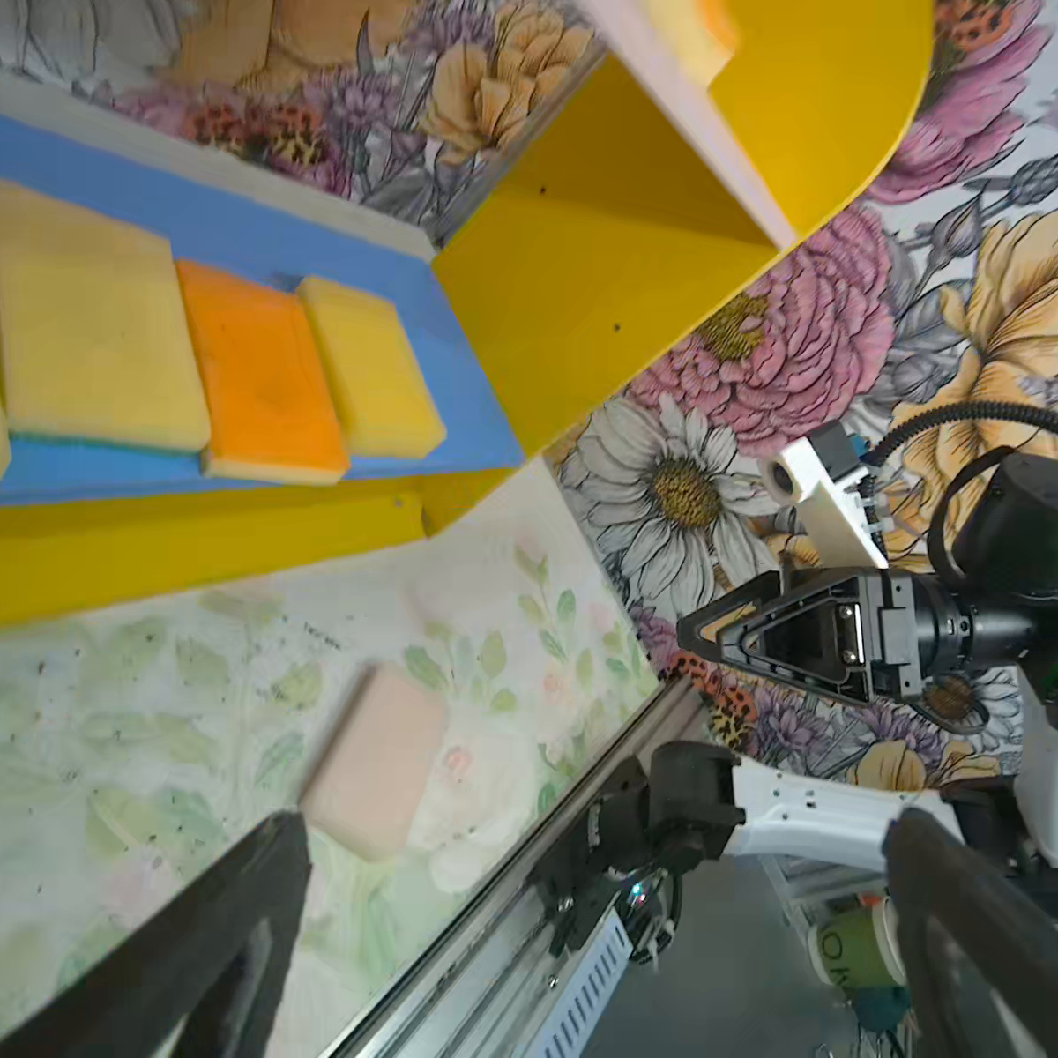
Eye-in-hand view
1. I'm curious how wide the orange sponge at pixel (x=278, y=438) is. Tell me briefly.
The real width of the orange sponge at pixel (x=278, y=438) is roughly 0.065 m.
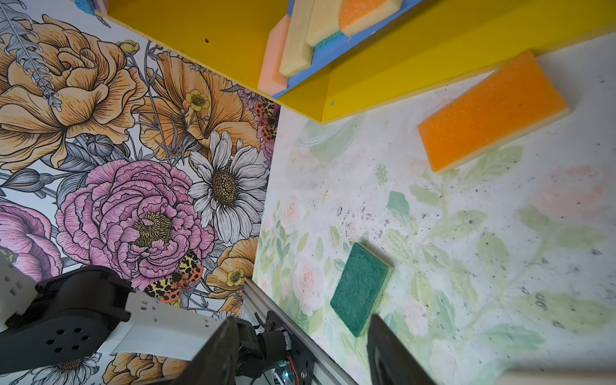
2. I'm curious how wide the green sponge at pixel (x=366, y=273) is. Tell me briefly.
The real width of the green sponge at pixel (x=366, y=273) is roughly 0.071 m.
